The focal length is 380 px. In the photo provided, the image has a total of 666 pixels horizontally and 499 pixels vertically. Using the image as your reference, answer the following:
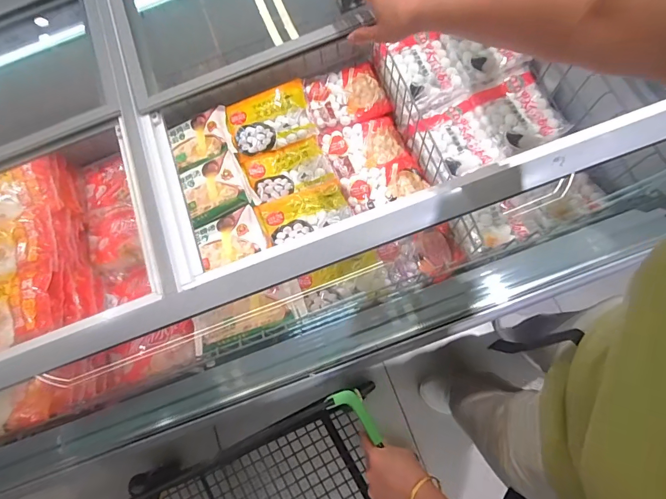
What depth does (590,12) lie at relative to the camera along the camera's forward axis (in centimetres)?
32.3

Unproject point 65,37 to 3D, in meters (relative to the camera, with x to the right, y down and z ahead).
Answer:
(-0.528, -0.419, 0.730)

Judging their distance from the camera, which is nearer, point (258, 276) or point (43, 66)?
point (258, 276)

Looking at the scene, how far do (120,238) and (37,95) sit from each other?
0.36m

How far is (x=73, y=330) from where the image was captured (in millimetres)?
485

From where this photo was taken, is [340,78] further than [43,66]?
Yes

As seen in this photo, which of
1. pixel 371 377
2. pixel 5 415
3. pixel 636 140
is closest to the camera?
pixel 636 140

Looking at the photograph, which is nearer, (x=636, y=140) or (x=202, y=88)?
(x=636, y=140)

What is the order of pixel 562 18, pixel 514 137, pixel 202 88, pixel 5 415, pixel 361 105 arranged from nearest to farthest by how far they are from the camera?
pixel 562 18 < pixel 202 88 < pixel 5 415 < pixel 514 137 < pixel 361 105

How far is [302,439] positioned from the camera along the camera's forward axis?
2.646 feet

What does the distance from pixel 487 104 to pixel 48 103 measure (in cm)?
103.9

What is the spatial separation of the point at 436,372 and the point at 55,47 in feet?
4.12

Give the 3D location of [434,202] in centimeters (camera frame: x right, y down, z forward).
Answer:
(13.0, -6.0, 49.1)

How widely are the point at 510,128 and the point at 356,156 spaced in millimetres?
377

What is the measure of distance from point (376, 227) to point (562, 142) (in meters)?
0.27

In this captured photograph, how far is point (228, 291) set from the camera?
48.4cm

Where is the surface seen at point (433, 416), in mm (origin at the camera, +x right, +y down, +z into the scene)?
(352, 586, 1336)

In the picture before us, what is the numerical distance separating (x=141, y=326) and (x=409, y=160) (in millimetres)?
719

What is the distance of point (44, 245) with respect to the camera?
85.7 cm

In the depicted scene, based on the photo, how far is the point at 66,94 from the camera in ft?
2.77

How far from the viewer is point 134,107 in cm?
59.1

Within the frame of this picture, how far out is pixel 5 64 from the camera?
732mm

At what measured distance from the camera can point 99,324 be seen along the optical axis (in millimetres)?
477
